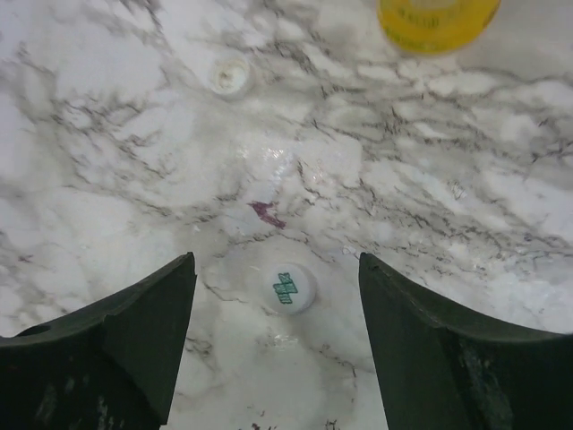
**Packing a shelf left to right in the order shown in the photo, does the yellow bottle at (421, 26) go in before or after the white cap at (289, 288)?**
After.

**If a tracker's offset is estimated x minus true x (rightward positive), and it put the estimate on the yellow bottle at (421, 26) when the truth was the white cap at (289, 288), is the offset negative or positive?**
Positive.

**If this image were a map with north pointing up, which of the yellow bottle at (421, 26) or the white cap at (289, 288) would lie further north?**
The yellow bottle.

